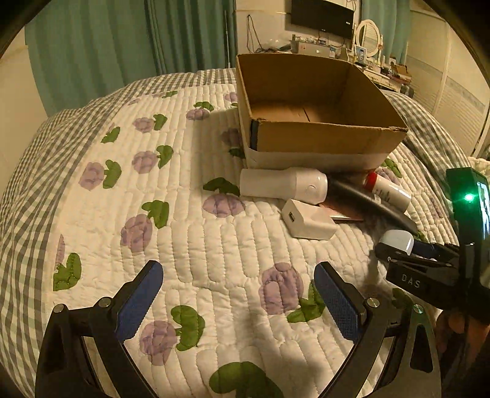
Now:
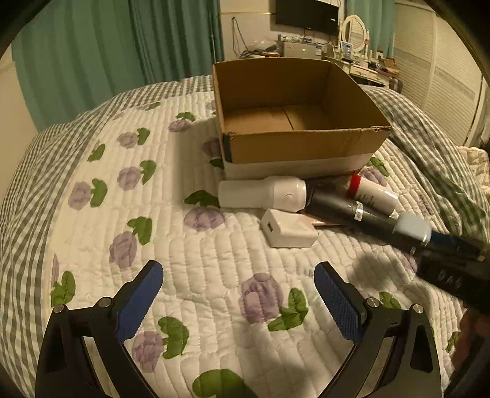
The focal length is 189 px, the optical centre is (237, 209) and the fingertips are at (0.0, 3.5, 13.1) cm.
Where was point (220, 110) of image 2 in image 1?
[246, 98]
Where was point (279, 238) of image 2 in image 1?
[301, 228]
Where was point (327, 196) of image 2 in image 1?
[347, 190]
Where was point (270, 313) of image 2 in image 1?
[289, 304]
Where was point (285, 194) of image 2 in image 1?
[308, 185]
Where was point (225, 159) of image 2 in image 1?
[249, 147]
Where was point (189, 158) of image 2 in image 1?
[208, 146]
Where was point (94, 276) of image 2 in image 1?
[102, 259]
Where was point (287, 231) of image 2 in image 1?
[310, 222]
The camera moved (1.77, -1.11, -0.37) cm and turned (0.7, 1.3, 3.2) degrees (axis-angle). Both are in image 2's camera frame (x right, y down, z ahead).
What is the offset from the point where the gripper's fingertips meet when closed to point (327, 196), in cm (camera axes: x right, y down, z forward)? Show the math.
Same point in image 1: (347, 190)
Lens distortion: too large to triangulate
Depth ≈ 20.8 cm
Right of the camera ≈ 10.8 cm
Down from the camera ≈ -1.6 cm
From the fingertips = (right, down, depth) - fingertips = (10.8, -1.6, 20.8) - (0.0, 3.5, 13.1) = (10.8, -5.1, 7.7) cm
Is that point where the fingertips would close? no
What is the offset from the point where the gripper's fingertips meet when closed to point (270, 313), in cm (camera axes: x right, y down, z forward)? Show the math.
Same point in image 1: (289, 304)
Lens distortion: too large to triangulate
Depth ≈ 14.8 cm
Right of the camera ≈ 2.9 cm
Down from the camera ≈ 9.3 cm
From the fingertips = (right, down, depth) - fingertips = (2.9, 9.3, 14.8) - (0.0, 3.5, 13.1) = (2.9, 5.8, 1.7) cm
Is that point where the fingertips would close? no
